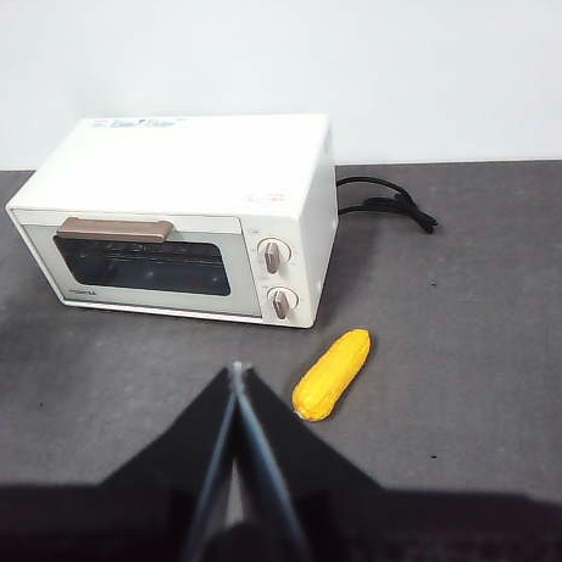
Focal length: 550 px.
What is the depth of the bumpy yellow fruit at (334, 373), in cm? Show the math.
Real size ≈ 4.1 cm
Opposite edges: (317, 362), (348, 383)
Size in the image = √((348 − 317)² + (383 − 362)²) = 37 px
Distance from the camera = focal length × real size ÷ size in the image = 550 × 4.1 ÷ 37 = 60.9 cm
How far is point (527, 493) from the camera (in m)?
0.52
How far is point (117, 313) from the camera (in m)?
0.78
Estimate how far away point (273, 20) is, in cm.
81.1
